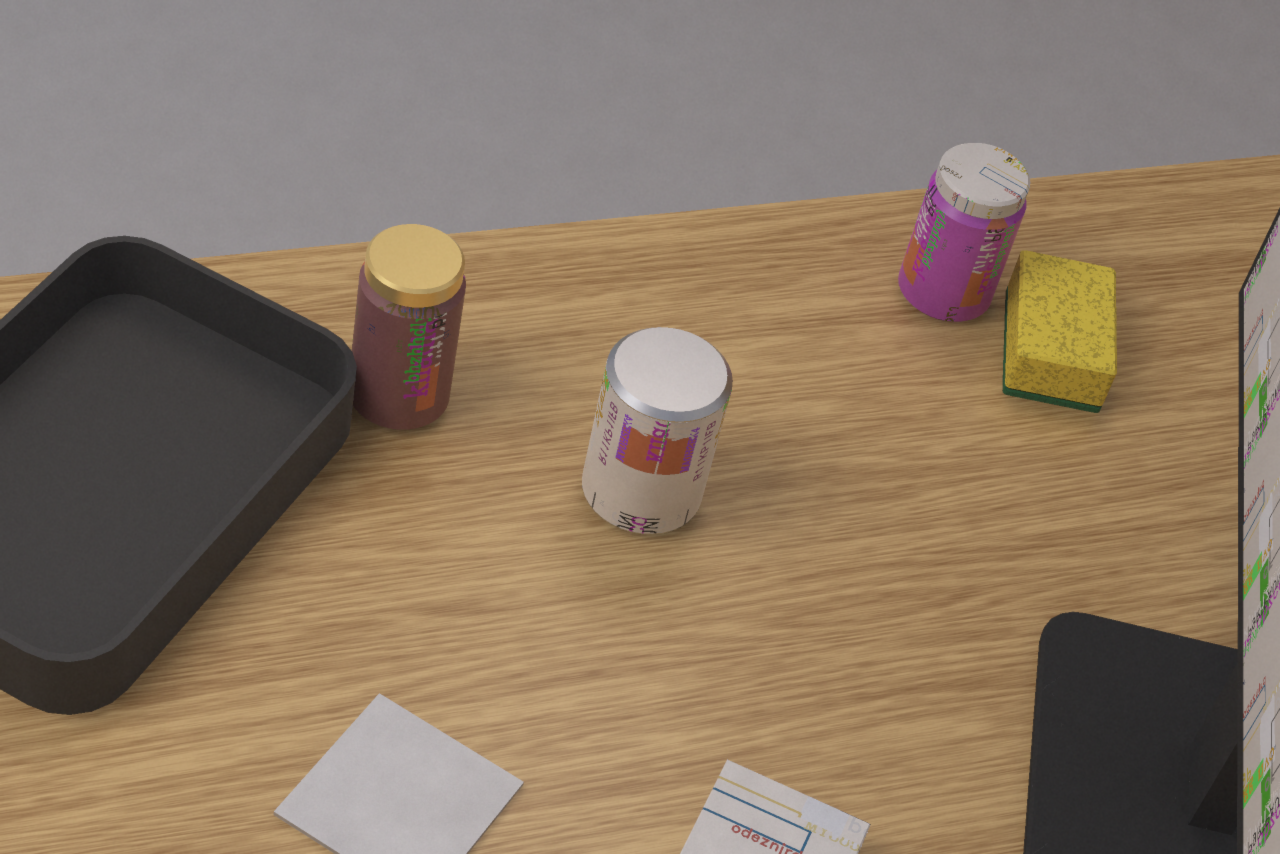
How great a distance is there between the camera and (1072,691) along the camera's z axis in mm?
1415

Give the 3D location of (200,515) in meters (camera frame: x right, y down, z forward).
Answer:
(-0.255, 0.051, 1.409)

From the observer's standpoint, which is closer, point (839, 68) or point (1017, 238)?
point (1017, 238)

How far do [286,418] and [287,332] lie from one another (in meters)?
0.052

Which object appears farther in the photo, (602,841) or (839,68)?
(839,68)

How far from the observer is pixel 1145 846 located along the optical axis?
134.9cm

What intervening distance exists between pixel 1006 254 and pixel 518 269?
1.046 ft

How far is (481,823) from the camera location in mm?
1299

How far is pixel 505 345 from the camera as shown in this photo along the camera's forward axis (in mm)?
1542

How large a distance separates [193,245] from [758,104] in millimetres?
679

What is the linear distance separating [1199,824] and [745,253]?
19.62 inches

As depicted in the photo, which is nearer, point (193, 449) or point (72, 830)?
point (72, 830)

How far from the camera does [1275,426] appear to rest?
4.396 feet

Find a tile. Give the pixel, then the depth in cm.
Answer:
[398,789], 130.5 cm

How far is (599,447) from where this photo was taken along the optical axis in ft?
4.671

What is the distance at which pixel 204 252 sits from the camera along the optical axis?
2.457 metres

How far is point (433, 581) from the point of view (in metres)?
1.407

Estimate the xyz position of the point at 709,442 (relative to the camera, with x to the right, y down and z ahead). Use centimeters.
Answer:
(4.0, 0.9, 140.8)
